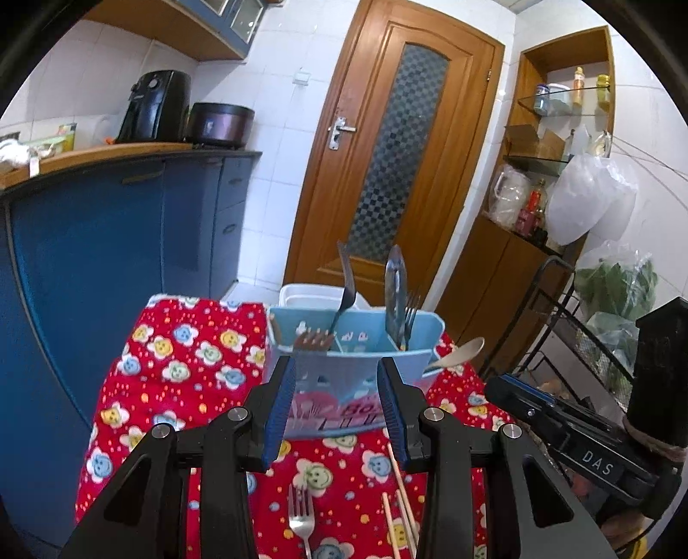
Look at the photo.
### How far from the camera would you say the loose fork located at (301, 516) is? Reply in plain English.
The loose fork located at (301, 516) appears at a camera distance of 18.0 cm.

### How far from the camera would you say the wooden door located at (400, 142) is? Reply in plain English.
The wooden door located at (400, 142) appears at a camera distance of 117.7 cm.

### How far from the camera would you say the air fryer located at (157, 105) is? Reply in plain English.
The air fryer located at (157, 105) appears at a camera distance of 53.8 cm.

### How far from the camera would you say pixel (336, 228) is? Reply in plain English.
Pixel (336, 228) appears at a camera distance of 139.8 cm.

